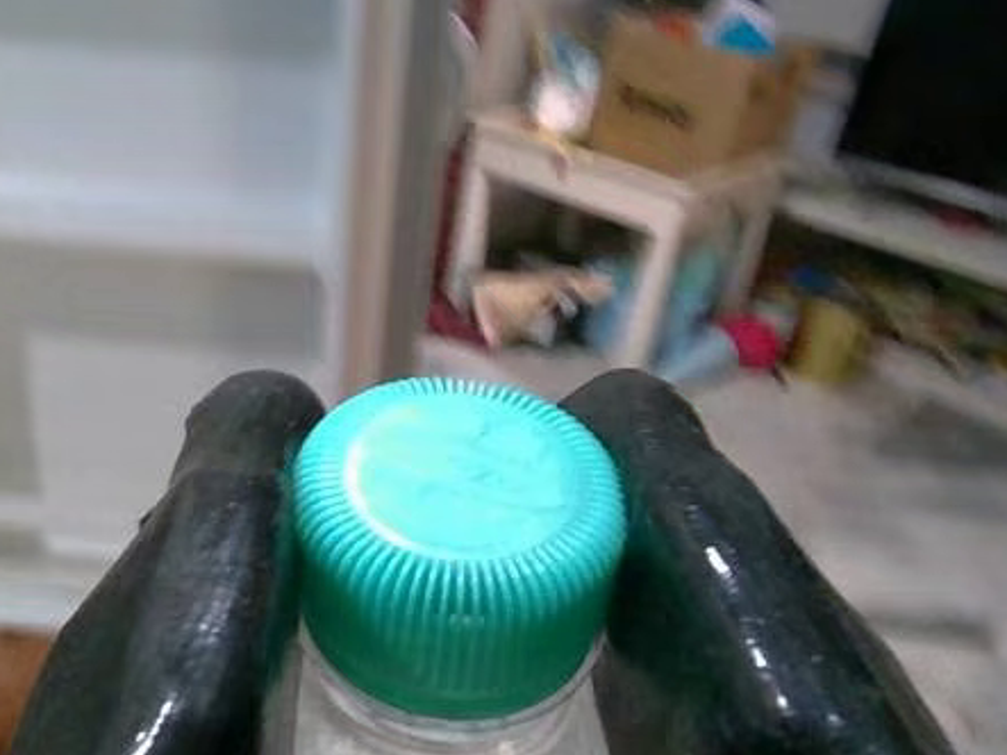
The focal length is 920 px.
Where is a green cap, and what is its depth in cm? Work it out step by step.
Position in the image: (458, 508)
Endpoints: (460, 380), (460, 717)
Span in pixels = 717 - 380 = 337 px
True span ≈ 3.0 cm
Distance from the camera = focal length × true span / span in pixels = 920 × 3.0 / 337 = 8.2 cm
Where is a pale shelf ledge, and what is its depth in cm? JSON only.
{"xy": [155, 226], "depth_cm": 60.0}
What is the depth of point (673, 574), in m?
0.067
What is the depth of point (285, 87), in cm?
59.3
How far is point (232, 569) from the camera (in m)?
0.063
